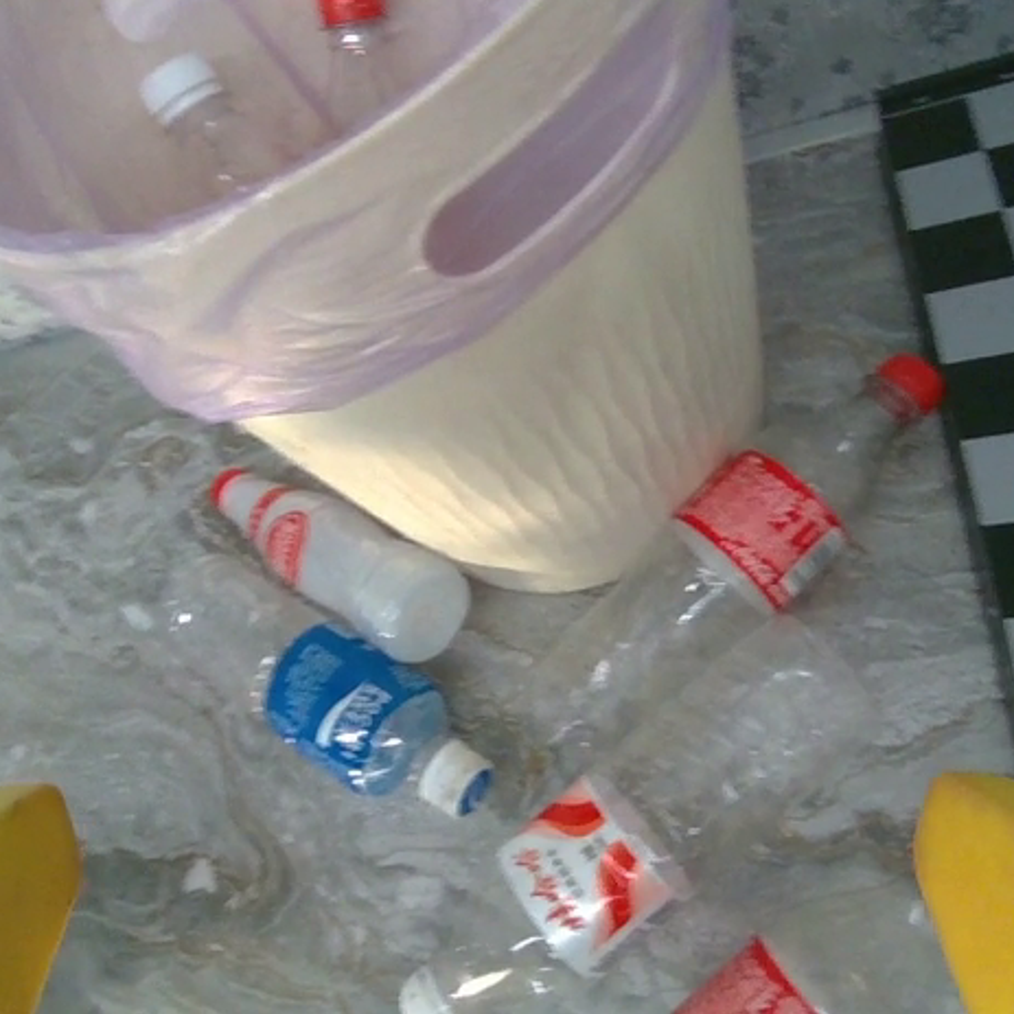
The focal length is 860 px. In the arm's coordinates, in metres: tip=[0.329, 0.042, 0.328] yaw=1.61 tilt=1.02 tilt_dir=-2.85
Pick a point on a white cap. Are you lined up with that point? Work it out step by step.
White cap: at (182, 79)
Spot straight below the gripper: (795, 945)
Gap right in the image ~ -0.163 m
Gap up in the image ~ 0.319 m
Image right, in the arm's axes = (cos(yaw), sin(yaw)) = (cos(1.61), sin(1.61)) = (-0.039, 0.999)
Image up, in the arm's axes = (-sin(yaw), cos(yaw)) = (-0.999, -0.039)
Move = gap right * image right + gap up * image up = -0.163 * (-0.039, 0.999) + 0.319 * (-0.999, -0.039) = (-0.312, -0.175) m
Goal = tip + move = (0.329, 0.042) + (-0.312, -0.175) = (0.017, -0.133) m
Distance to move = sqrt((-0.312)**2 + (-0.175)**2) = 0.358 m
Lined up (within 0.02 m)? 0.358 >= 0.02, so no
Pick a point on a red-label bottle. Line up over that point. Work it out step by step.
Red-label bottle: at (782, 511)
Spot straight below the gripper: (795, 945)
Gap right in the image ~ 0.031 m
Gap up in the image ~ 0.160 m
Image right, in the arm's axes = (cos(yaw), sin(yaw)) = (cos(1.61), sin(1.61)) = (-0.039, 0.999)
Image up, in the arm's axes = (-sin(yaw), cos(yaw)) = (-0.999, -0.039)
Move = gap right * image right + gap up * image up = 0.031 * (-0.039, 0.999) + 0.160 * (-0.999, -0.039) = (-0.161, 0.025) m
Goal = tip + move = (0.329, 0.042) + (-0.161, 0.025) = (0.168, 0.067) m
Distance to move = sqrt((-0.161)**2 + 0.025**2) = 0.163 m
Lined up already (within 0.02 m)? 0.163 >= 0.02, so no
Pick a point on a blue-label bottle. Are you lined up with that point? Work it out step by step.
Blue-label bottle: at (344, 706)
Spot straight below the gripper: (795, 945)
Gap right in the image ~ -0.177 m
Gap up in the image ~ 0.103 m
Image right, in the arm's axes = (cos(yaw), sin(yaw)) = (cos(1.61), sin(1.61)) = (-0.039, 0.999)
Image up, in the arm's axes = (-sin(yaw), cos(yaw)) = (-0.999, -0.039)
Move = gap right * image right + gap up * image up = -0.177 * (-0.039, 0.999) + 0.103 * (-0.999, -0.039) = (-0.096, -0.181) m
Goal = tip + move = (0.329, 0.042) + (-0.096, -0.181) = (0.233, -0.139) m
Distance to move = sqrt((-0.096)**2 + (-0.181)**2) = 0.205 m
Lined up (within 0.02 m)? 0.205 >= 0.02, so no
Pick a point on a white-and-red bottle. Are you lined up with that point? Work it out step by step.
White-and-red bottle: at (333, 577)
Spot straight below the gripper: (795, 945)
Gap right in the image ~ -0.191 m
Gap up in the image ~ 0.175 m
Image right, in the arm's axes = (cos(yaw), sin(yaw)) = (cos(1.61), sin(1.61)) = (-0.039, 0.999)
Image up, in the arm's axes = (-sin(yaw), cos(yaw)) = (-0.999, -0.039)
Move = gap right * image right + gap up * image up = -0.191 * (-0.039, 0.999) + 0.175 * (-0.999, -0.039) = (-0.167, -0.198) m
Goal = tip + move = (0.329, 0.042) + (-0.167, -0.198) = (0.162, -0.156) m
Distance to move = sqrt((-0.167)**2 + (-0.198)**2) = 0.259 m
Lined up (within 0.02 m)? 0.259 >= 0.02, so no
